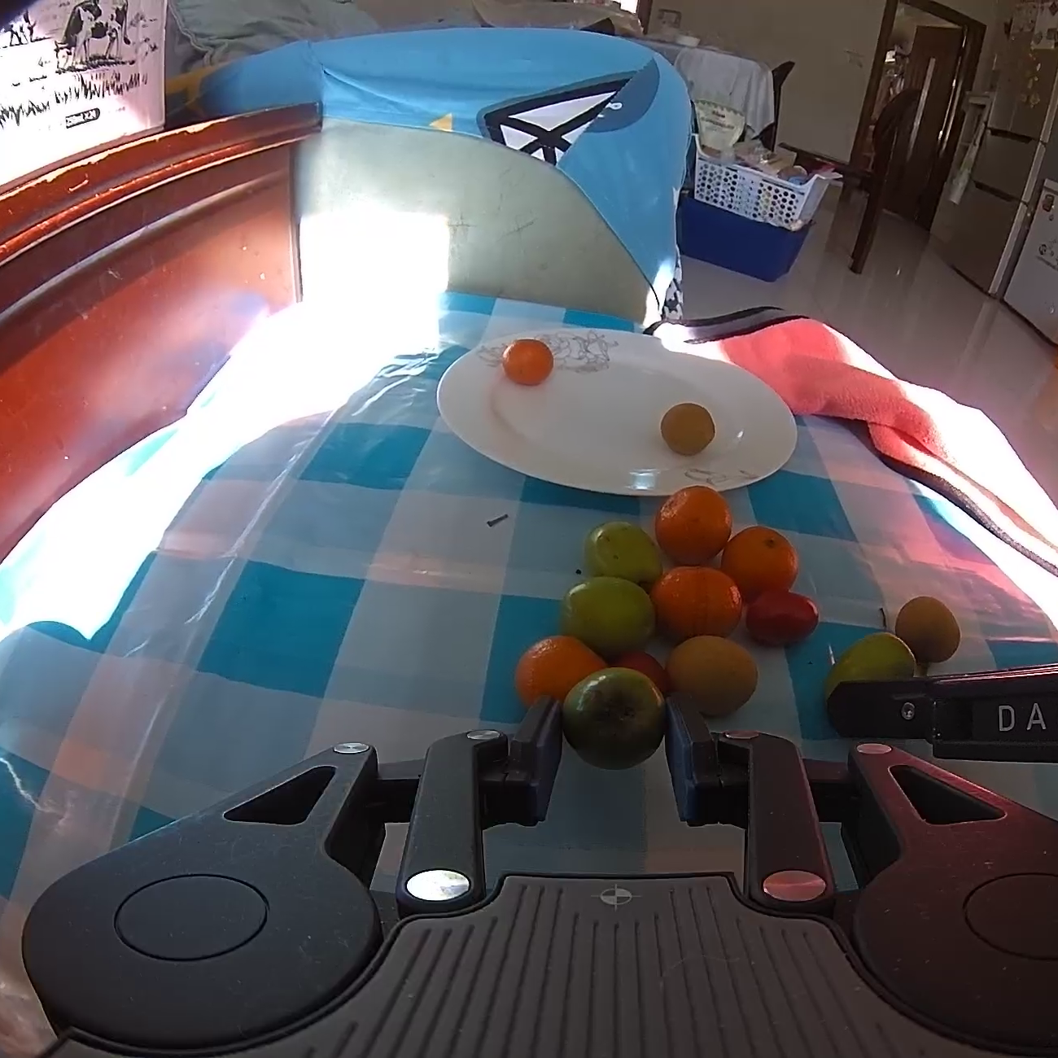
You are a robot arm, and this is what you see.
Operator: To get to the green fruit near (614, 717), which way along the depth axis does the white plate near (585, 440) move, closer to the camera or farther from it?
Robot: Closer.
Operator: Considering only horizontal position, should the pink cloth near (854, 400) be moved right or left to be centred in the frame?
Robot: Left.
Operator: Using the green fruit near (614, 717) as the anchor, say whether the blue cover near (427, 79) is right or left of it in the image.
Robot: Left.
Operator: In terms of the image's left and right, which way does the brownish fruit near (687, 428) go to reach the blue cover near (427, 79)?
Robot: Left.
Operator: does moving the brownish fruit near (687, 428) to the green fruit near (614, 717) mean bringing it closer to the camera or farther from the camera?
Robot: Closer.
